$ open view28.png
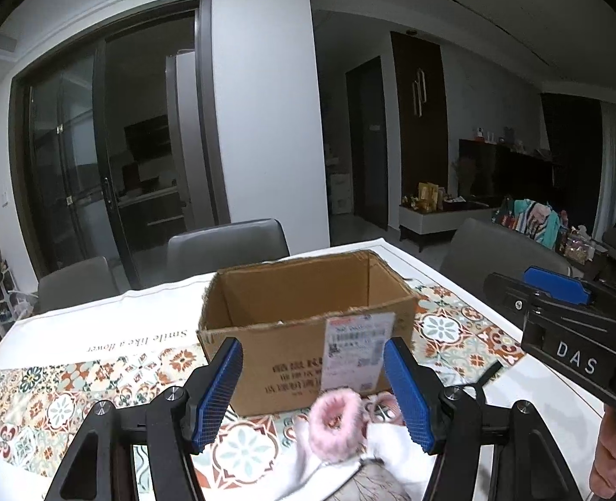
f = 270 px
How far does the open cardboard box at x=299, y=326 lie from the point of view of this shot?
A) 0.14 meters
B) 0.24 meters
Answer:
B
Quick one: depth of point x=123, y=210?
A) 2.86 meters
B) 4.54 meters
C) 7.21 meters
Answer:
A
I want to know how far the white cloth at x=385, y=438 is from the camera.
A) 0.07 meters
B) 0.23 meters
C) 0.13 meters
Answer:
B
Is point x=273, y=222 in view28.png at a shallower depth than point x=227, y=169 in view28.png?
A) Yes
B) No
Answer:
A
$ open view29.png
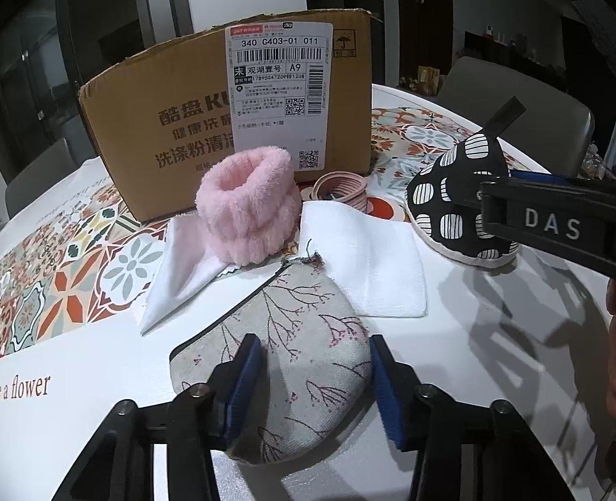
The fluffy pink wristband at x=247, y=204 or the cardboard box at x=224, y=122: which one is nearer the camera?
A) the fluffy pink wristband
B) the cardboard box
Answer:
A
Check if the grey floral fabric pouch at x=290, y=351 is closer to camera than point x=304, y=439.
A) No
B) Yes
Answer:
A
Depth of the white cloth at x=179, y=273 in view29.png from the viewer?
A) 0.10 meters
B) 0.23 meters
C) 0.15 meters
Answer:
C
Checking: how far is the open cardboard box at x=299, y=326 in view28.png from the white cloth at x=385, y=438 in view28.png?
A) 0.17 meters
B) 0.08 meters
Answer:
A
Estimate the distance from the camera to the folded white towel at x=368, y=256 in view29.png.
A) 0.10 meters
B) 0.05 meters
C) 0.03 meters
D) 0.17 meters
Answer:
D
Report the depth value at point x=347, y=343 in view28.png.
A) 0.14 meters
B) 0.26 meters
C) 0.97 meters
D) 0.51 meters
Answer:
B
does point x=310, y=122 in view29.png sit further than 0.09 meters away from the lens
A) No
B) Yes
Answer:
B
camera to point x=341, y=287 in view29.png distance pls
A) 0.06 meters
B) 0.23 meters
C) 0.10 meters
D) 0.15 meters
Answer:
D
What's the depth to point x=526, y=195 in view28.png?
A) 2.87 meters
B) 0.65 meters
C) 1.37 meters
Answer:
A
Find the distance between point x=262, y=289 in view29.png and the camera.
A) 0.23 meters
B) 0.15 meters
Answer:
B
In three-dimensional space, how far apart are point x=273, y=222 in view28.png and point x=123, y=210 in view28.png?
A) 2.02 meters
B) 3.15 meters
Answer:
B
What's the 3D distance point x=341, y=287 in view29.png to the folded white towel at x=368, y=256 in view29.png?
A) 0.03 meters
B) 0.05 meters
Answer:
A
